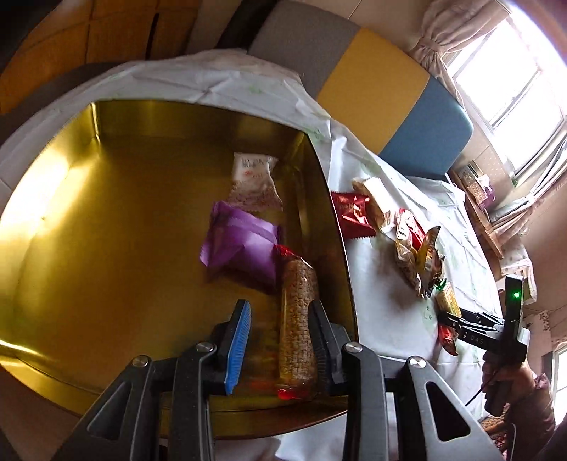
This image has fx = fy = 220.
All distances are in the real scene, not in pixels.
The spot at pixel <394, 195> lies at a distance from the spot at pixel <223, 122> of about 308 mm.
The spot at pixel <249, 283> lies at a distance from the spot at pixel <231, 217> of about 53 mm.
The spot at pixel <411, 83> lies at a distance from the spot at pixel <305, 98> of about 630 mm.
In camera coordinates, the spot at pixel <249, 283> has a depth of 169 mm.
